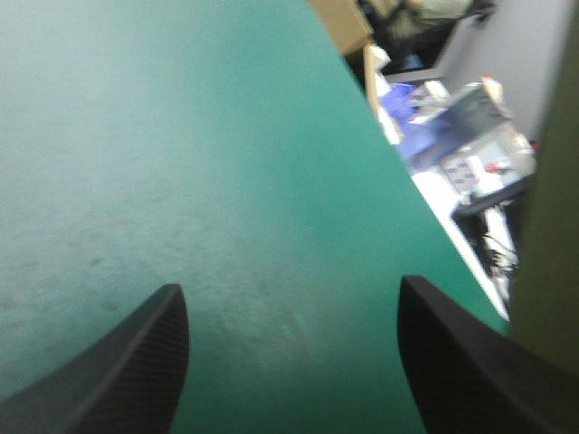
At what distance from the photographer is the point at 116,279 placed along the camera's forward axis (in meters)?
0.264

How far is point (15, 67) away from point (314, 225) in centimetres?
28.2

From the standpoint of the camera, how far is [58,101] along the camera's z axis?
30.0 centimetres

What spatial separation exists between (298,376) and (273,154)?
0.224 meters

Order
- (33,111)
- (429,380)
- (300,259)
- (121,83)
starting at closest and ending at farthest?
1. (429,380)
2. (33,111)
3. (121,83)
4. (300,259)

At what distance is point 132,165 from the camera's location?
318mm

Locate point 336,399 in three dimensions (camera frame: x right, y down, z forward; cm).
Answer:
(3.8, 15.6, 34.4)

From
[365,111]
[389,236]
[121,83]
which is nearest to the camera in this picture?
[121,83]

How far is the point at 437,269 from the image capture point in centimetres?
62.2

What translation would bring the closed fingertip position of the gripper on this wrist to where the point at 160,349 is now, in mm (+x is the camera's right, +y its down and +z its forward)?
(-29, 2, -22)

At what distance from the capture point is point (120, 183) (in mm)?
302

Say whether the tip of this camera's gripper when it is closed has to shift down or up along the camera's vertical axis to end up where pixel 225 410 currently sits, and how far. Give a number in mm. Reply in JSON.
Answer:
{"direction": "down", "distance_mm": 98}

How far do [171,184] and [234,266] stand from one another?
0.078m

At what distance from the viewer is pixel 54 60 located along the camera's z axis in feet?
1.041

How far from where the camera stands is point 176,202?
0.331m

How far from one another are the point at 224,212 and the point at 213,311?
89 mm

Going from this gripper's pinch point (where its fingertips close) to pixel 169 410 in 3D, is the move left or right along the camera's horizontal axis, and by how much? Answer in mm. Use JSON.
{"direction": "left", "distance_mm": 28}

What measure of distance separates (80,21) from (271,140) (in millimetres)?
207

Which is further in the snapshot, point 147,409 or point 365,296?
point 365,296

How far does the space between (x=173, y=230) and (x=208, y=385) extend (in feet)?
0.345

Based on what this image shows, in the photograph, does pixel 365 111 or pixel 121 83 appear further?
pixel 365 111

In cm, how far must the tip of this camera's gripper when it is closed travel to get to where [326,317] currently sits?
27.9

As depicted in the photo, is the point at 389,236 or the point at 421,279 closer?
the point at 421,279

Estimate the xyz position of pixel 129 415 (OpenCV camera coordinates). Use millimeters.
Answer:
(-28, 40, 81)

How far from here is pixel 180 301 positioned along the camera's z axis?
113mm

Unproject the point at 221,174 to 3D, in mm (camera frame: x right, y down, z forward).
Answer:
(-56, -18, 387)

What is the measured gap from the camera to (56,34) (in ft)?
1.086
